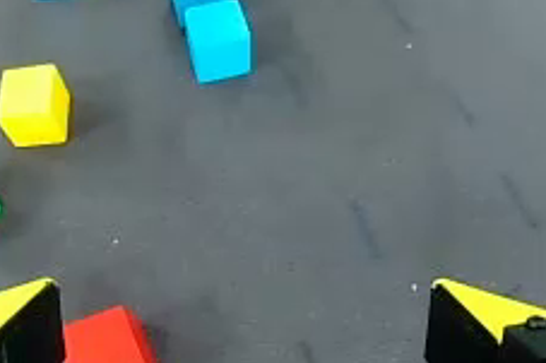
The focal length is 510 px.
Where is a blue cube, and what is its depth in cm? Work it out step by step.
Pixel: (217, 32)
Edge pixels: (212, 4), (226, 77)
Size in the image = sqrt((226 - 212)^2 + (77 - 4)^2) = 74 px
Real size: about 4.0 cm
Depth = focal length * real size / size in the image = 510 * 4.0 / 74 = 27.6 cm
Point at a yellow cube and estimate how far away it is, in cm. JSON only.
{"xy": [32, 102], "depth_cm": 23.1}
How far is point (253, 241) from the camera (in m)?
0.23
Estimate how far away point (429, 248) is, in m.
0.22
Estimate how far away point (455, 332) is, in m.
0.09
